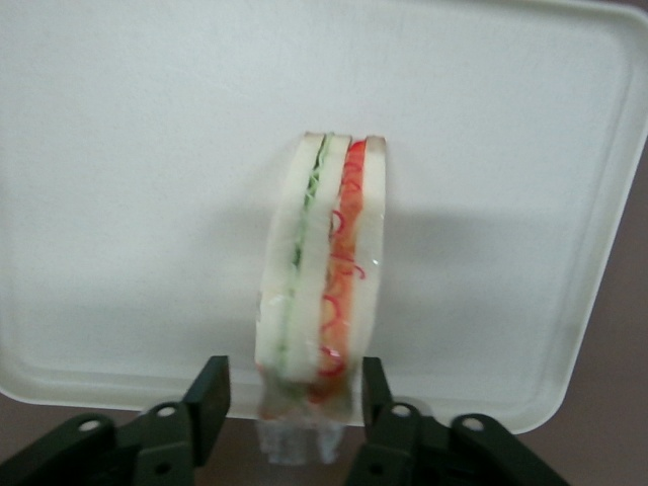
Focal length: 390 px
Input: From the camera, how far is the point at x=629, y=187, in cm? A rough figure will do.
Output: 23 centimetres
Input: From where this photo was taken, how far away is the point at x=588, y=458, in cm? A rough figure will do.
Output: 28 centimetres
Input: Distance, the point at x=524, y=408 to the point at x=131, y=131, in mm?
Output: 304 millimetres
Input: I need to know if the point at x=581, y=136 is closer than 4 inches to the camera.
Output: No
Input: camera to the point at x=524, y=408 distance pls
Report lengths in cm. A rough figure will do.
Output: 27 centimetres
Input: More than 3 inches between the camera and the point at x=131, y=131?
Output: Yes
